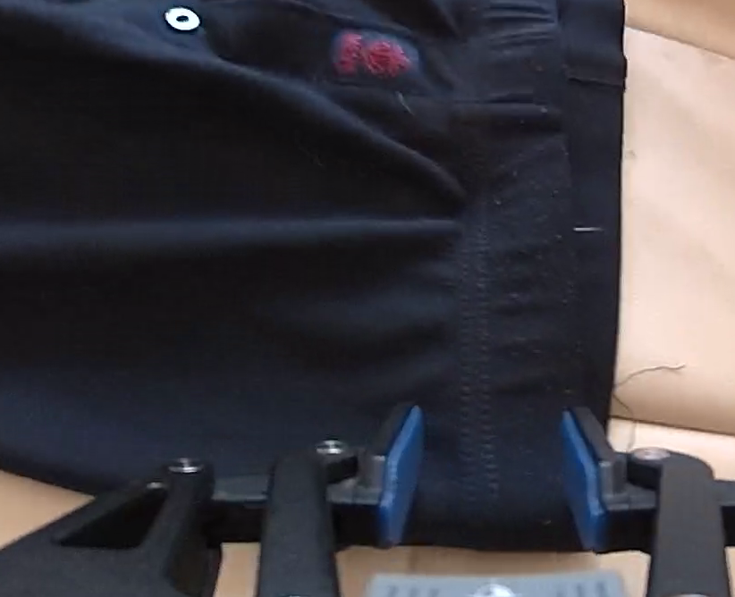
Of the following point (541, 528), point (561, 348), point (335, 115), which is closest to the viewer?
point (541, 528)

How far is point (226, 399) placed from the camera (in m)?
0.186

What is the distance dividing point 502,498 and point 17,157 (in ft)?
0.638

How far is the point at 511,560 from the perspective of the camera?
16.9 centimetres

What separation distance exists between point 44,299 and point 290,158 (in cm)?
9.3

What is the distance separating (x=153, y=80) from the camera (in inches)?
8.61

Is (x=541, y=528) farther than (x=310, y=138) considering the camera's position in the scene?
No

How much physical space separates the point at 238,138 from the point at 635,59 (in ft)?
0.546

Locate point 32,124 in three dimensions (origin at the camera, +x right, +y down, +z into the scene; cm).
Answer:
(-12.3, -5.9, 21.3)

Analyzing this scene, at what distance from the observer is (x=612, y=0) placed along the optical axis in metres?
0.253

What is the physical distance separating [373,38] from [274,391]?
131mm

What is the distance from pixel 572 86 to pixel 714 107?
0.225 feet

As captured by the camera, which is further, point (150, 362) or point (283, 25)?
point (283, 25)

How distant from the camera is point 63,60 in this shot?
213 millimetres

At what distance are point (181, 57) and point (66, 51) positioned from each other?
0.046 meters

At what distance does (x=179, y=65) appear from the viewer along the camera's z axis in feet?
0.707

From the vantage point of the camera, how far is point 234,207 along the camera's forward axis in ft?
0.689

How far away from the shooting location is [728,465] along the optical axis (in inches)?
7.31

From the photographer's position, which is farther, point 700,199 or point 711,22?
point 711,22

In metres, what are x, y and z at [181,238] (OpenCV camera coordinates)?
(-0.059, -0.018, 0.203)

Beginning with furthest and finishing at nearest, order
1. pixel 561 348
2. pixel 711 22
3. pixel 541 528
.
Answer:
pixel 711 22 > pixel 561 348 > pixel 541 528

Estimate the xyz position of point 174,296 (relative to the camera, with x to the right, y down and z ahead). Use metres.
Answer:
(-0.059, 0.000, 0.198)

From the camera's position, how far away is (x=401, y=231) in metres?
0.205
